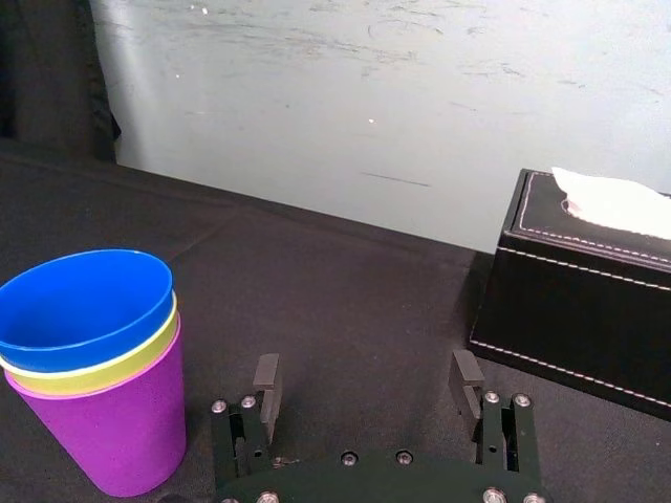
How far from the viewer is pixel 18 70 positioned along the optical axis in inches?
27.50

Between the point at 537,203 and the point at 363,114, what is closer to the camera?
the point at 537,203

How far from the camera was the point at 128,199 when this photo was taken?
18.52 inches

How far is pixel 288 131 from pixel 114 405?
653mm

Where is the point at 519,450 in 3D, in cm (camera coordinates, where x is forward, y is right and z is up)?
(13.8, 6.0, -6.5)

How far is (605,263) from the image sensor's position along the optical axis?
0.708 feet

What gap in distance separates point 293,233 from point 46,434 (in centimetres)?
25.7

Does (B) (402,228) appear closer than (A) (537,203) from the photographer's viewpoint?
No

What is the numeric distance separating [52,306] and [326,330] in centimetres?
17.0

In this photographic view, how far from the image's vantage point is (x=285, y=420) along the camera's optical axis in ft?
0.762

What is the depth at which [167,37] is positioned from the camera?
0.760 metres

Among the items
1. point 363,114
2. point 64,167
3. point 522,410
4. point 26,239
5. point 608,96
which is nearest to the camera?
point 522,410

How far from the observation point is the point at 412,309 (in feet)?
1.057

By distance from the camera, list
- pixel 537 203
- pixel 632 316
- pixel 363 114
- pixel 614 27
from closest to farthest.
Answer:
1. pixel 632 316
2. pixel 537 203
3. pixel 614 27
4. pixel 363 114

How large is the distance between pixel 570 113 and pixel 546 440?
18.18 inches

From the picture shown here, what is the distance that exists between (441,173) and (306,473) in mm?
590

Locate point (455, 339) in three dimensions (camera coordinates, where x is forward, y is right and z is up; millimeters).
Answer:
(296, 83, -58)

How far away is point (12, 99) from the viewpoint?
0.710 metres

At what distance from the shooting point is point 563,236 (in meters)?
0.232

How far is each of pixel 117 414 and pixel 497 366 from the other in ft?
0.740

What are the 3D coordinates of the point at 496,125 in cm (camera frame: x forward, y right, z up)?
(58.1, 22.2, 18.8)

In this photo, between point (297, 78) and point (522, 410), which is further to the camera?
point (297, 78)

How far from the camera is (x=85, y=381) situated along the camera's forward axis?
13.9cm
